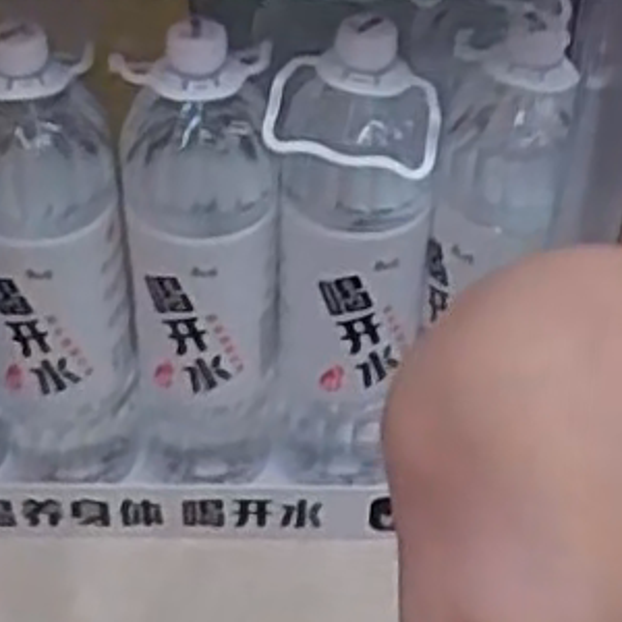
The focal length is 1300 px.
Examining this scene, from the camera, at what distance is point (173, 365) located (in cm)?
79.2

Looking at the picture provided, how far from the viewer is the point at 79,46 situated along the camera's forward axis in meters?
0.734

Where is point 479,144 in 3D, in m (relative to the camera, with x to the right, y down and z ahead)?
(0.093, -0.092, 0.716)

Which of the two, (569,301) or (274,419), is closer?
(569,301)

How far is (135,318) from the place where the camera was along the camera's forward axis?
0.788m

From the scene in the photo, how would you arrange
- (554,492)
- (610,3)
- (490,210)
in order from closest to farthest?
(554,492) < (610,3) < (490,210)

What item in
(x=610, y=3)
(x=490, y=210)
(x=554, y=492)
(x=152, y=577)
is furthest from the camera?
(x=152, y=577)

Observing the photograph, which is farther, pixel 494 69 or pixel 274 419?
pixel 274 419

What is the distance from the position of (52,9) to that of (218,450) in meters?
0.347

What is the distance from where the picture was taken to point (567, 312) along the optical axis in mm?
381

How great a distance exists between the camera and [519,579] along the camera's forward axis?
0.373 metres

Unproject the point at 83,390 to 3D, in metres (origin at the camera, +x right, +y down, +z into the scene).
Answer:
(-0.140, 0.049, 0.798)

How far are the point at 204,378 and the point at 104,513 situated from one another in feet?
0.463

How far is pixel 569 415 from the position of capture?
1.201 feet

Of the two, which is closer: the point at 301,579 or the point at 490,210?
the point at 490,210

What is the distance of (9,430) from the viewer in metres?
0.864

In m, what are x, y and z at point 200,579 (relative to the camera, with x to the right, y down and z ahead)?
(-0.074, 0.177, 0.864)

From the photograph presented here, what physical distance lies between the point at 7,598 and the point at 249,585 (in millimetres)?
158

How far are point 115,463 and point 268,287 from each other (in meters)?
0.201

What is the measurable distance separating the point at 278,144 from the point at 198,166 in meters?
0.096

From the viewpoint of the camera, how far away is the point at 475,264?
76.4cm

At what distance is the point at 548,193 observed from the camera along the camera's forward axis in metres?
0.739

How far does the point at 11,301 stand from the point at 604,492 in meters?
0.460
